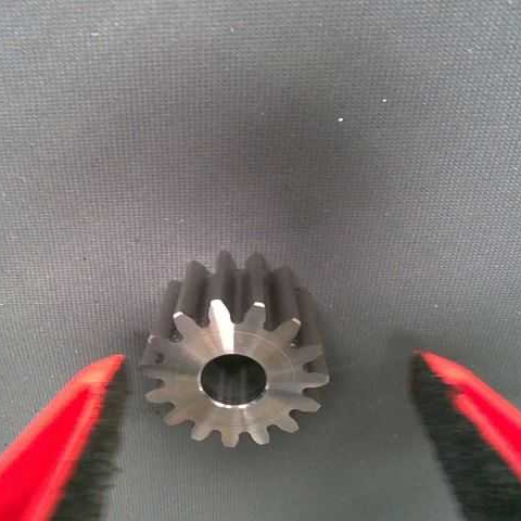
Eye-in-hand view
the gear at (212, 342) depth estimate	8.8 centimeters.
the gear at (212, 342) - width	3.9 centimeters.
